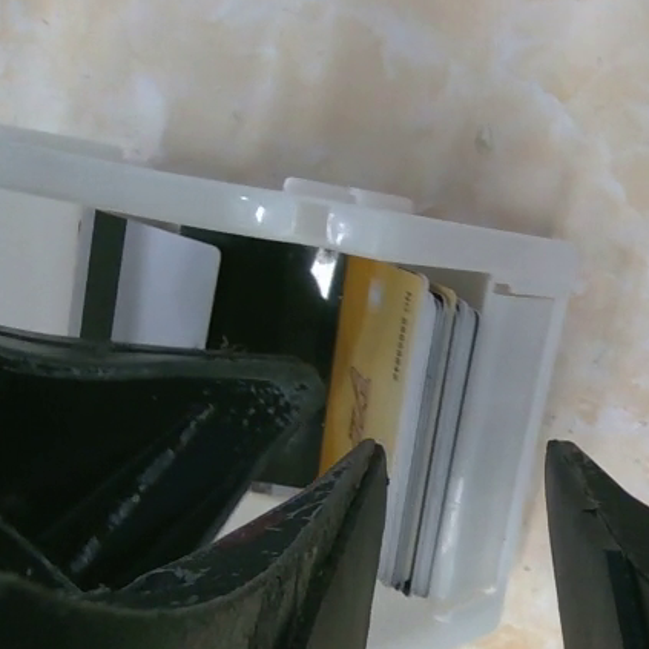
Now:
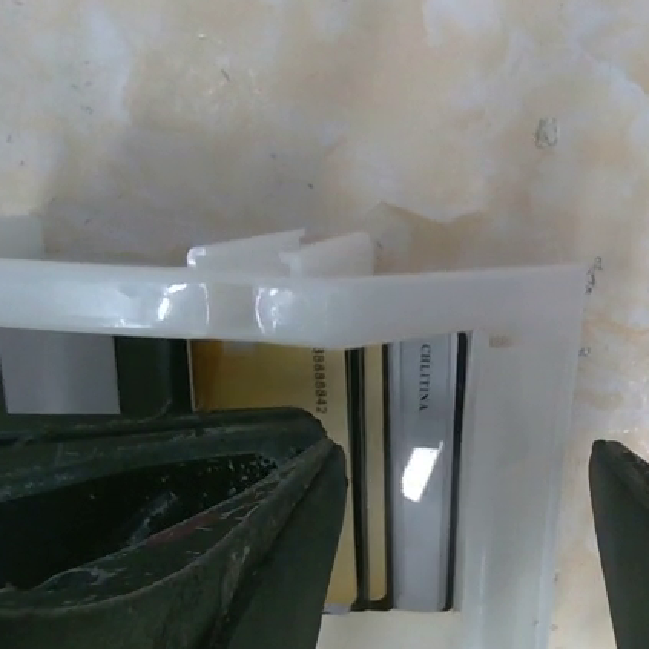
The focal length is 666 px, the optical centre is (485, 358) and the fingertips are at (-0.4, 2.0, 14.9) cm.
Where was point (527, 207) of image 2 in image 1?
[474, 200]
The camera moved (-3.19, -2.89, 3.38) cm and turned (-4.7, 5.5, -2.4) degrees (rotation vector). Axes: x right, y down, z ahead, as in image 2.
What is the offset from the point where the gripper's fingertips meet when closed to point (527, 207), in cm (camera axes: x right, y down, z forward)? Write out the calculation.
In image 1: (474, 200)
Lens distortion: small
Without the rotation = (474, 200) rotated by (4.7, -5.5, 2.4) degrees = (417, 138)
Shift in x = 417 − 527 = -110 px
Pixels from centre = 417 − 485 = -68 px
Depth = (focal length × move right − pixels from centre × move ahead) / shift = (666 × (-3.19) − (-68) × 3.38) / (-110) = (-2124.54 − (-229.84)) / (-110) = -1894.7 / (-110) = 17.2 cm
Right of the camera = (x − centre x) × depth / focal length = (527 − 485) × 17.2 / 666 = 1.1 cm
Down from the camera = (y − centre y) × depth / focal length = (207 − 358) × 17.2 / 666 = -3.9 cm
From the fingertips = (right, down, depth) − fingertips = (1.1, -3.9, 17.2) − (-0.4, 2.0, 14.9) = (1.5, -5.9, 2.3) cm
If I closed now, would that point be between the fingertips? no
